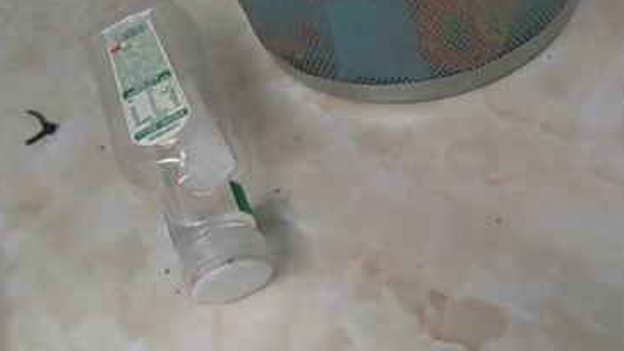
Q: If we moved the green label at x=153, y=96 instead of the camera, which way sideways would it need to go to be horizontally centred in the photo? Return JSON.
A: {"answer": "right"}
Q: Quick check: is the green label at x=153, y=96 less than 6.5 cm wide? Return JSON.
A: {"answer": true}
